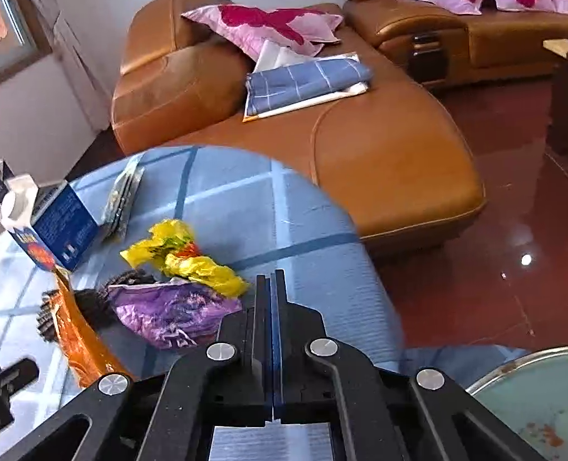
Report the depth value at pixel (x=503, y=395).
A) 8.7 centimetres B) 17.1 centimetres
B)
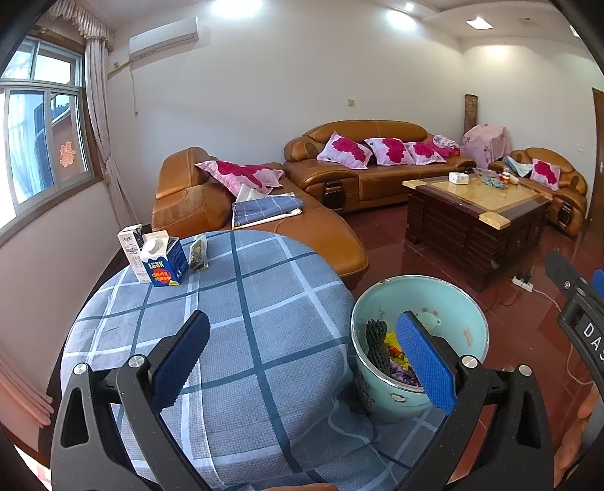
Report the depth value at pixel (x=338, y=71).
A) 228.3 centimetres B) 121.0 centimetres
A)
